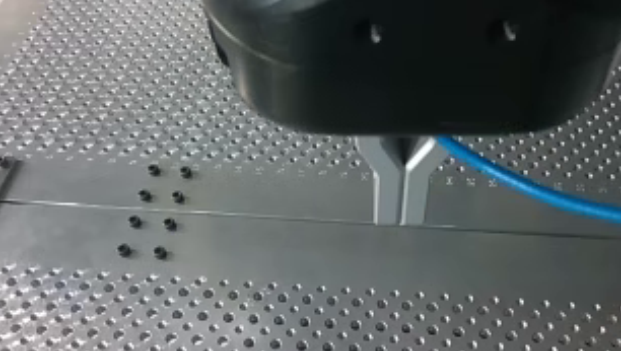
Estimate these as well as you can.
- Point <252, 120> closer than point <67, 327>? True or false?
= false
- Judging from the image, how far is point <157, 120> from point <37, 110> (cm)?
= 12.3
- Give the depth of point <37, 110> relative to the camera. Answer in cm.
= 64.8
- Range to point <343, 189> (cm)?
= 56.5
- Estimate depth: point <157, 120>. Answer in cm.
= 63.4
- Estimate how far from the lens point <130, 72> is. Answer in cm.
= 68.4
